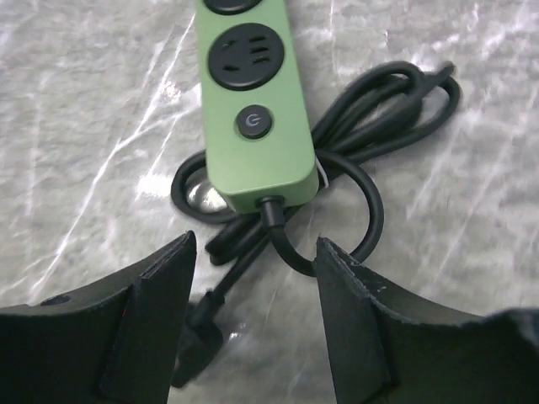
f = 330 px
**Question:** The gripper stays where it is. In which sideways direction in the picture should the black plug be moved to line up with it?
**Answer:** Right

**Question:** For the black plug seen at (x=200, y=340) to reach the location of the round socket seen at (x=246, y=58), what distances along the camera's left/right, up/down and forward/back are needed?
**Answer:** Right by 24mm; up by 138mm; back by 11mm

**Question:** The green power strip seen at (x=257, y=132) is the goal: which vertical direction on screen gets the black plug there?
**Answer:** Up

